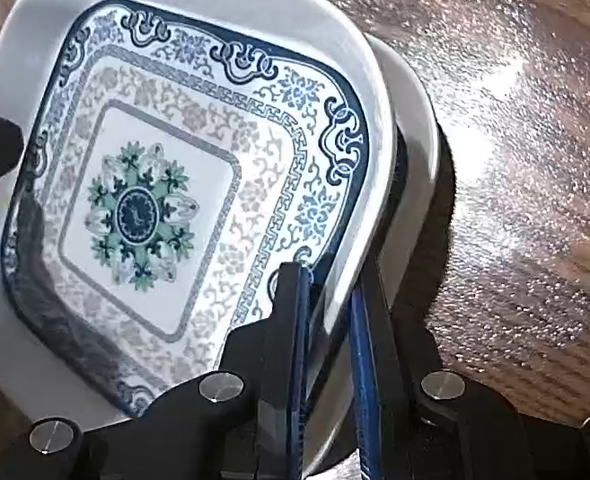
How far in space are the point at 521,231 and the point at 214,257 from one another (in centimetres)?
8.4

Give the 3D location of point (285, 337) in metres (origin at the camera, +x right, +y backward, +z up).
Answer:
(-0.002, -0.100, -0.018)

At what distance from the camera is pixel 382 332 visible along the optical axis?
3.93 inches

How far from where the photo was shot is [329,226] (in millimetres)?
137

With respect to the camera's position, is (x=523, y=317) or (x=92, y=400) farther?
(x=92, y=400)

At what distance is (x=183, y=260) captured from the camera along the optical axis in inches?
6.09

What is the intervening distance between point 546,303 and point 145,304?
114 millimetres

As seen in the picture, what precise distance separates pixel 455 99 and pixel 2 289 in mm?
170

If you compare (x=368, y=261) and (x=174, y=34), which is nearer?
(x=368, y=261)

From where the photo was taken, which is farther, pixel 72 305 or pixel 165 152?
pixel 72 305

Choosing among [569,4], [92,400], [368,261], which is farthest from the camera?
[92,400]

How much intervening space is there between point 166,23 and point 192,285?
0.253 ft

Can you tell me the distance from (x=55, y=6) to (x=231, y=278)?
0.11m

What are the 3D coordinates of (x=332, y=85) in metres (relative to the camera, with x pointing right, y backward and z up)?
(0.010, -0.138, 0.039)

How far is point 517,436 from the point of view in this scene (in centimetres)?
7.1

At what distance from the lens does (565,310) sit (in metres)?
0.14

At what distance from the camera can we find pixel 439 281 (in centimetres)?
15.0

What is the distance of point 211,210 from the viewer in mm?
150

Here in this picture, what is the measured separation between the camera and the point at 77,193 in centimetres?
17.1

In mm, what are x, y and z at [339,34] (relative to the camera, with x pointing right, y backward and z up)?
(11, -128, 50)

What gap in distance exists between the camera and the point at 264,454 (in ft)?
0.26

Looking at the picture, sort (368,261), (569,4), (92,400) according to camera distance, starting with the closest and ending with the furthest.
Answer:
1. (368,261)
2. (569,4)
3. (92,400)
